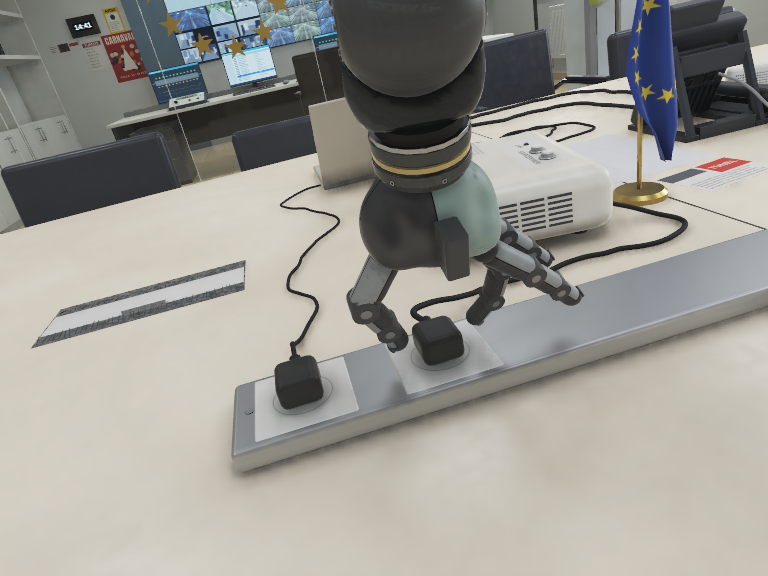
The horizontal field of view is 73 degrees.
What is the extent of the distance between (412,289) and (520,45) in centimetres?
195.8

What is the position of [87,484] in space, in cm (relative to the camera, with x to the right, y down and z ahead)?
(-23.6, 15.6, 41.6)

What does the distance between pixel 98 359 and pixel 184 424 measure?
0.217 metres

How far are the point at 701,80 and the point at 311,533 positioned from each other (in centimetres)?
103.2

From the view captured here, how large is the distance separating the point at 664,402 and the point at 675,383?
2.4 centimetres

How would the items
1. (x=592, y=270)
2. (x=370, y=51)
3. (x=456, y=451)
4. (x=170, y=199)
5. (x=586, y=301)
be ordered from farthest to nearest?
(x=170, y=199) → (x=592, y=270) → (x=586, y=301) → (x=456, y=451) → (x=370, y=51)

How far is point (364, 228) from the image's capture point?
33.1cm

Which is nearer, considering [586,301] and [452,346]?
[452,346]

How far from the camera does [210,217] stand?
1.091 metres

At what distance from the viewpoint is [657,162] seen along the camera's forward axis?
2.752 feet

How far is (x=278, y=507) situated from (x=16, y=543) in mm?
195

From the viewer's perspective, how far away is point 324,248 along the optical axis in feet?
2.593

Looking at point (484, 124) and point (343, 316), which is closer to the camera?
point (343, 316)

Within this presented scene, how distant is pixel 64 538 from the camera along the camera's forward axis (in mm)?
370

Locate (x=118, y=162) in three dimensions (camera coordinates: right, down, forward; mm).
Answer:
(-789, -373, 1553)

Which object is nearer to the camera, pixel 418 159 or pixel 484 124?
pixel 418 159

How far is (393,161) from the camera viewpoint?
0.948 feet

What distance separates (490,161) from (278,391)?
455 millimetres

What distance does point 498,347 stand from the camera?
0.438 meters

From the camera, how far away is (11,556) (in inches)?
14.35

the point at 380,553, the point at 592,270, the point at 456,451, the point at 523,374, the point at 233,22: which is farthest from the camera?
the point at 233,22

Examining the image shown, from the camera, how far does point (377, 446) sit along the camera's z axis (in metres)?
0.390

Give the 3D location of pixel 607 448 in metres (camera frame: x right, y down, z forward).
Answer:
(0.148, 0.106, 0.346)
